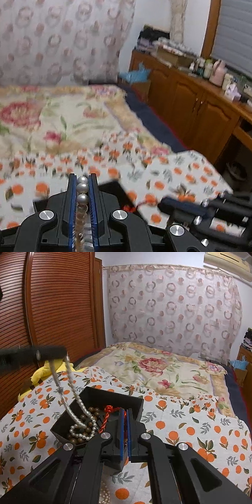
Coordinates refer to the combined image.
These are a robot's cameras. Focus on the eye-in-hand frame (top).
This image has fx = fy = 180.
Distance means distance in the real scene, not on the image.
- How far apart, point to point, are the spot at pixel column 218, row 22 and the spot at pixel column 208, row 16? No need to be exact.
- ~12 cm
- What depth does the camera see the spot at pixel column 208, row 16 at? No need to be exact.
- The depth is 161 cm.
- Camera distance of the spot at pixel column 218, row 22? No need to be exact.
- Somewhere near 159 cm.
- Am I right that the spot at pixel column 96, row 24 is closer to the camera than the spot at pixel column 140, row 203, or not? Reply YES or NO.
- NO
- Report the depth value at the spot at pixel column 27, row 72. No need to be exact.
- The camera is 171 cm from the spot at pixel column 27, row 72.
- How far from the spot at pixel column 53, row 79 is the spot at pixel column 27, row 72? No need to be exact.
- I get 31 cm.
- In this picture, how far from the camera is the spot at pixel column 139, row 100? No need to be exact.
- Close to 137 cm.
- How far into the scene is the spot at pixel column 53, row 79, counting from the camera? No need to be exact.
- That's 191 cm.
